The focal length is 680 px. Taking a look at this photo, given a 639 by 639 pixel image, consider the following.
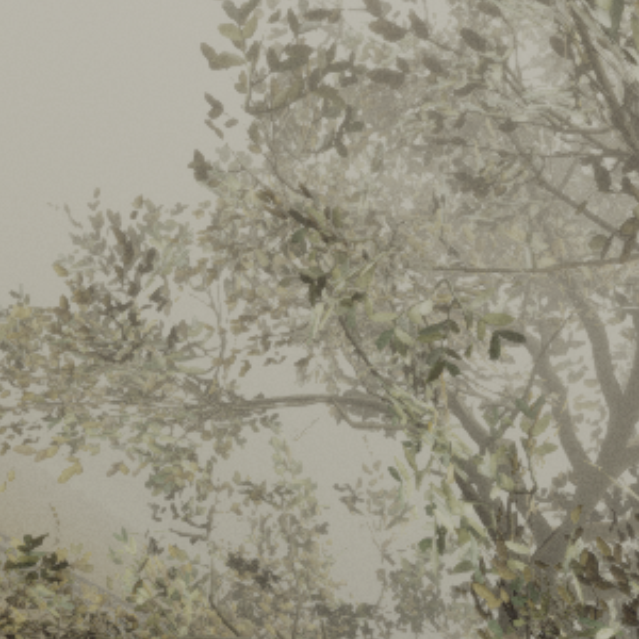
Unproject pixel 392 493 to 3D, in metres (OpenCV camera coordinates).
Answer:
(1.37, 3.22, 12.06)

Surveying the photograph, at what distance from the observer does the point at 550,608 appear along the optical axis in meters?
4.34

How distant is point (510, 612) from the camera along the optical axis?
4989mm

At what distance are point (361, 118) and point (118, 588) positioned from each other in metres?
20.8

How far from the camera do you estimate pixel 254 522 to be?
1257 centimetres

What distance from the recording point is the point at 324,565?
509 inches

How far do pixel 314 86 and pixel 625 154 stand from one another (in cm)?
252

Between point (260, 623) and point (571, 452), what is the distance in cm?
709

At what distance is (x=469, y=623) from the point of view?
11.6 meters

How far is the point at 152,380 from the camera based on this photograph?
830 cm

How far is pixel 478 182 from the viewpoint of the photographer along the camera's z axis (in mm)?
6562

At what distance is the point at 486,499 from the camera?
27.5 feet

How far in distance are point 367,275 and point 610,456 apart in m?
4.92

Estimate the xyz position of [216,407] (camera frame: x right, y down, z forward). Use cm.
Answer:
(-121, 113, 834)

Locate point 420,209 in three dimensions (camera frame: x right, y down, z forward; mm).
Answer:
(1605, -1573, 10868)

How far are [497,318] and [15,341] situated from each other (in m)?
6.06
